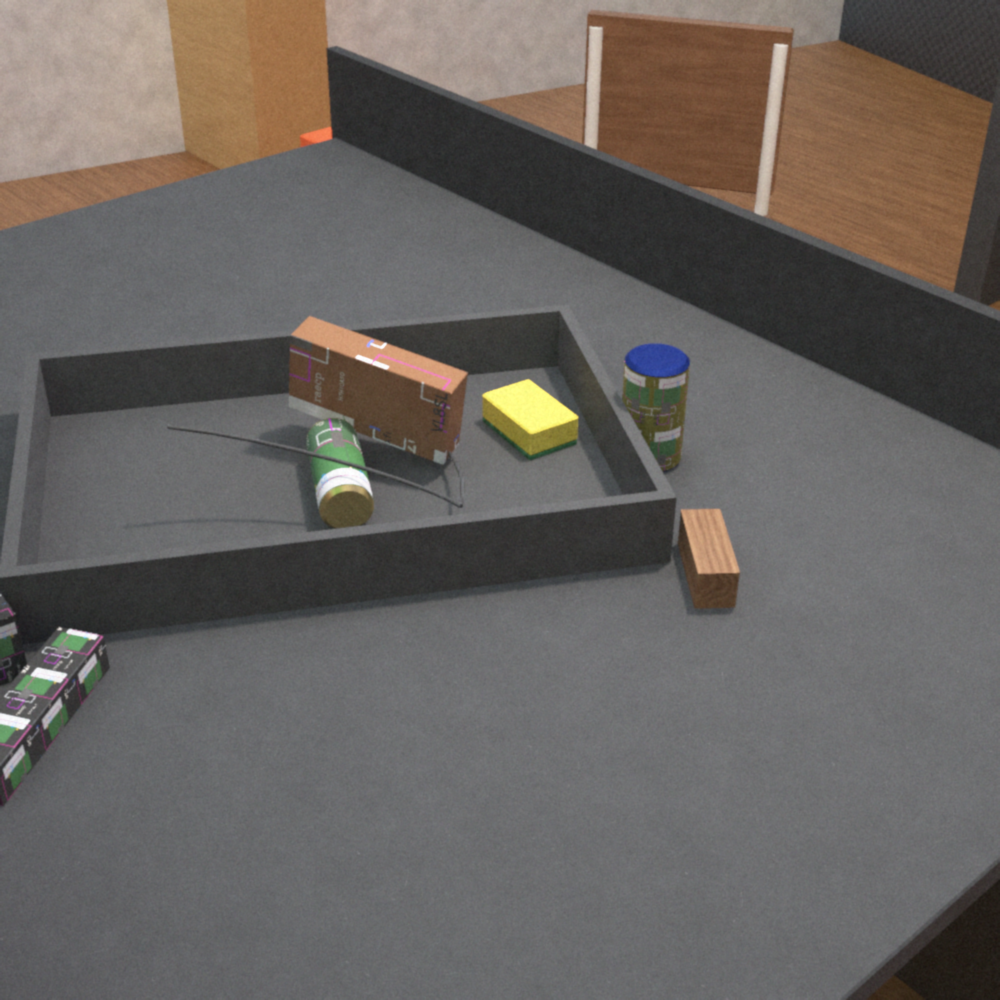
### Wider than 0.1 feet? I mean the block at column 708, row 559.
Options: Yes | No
Yes

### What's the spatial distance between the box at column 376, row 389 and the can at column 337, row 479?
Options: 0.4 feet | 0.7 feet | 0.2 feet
0.4 feet

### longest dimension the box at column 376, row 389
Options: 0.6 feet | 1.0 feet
0.6 feet

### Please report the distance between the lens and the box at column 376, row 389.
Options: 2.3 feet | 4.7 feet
4.7 feet

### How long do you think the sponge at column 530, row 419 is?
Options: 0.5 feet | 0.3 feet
0.3 feet

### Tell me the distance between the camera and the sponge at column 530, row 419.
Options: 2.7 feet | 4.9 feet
4.9 feet

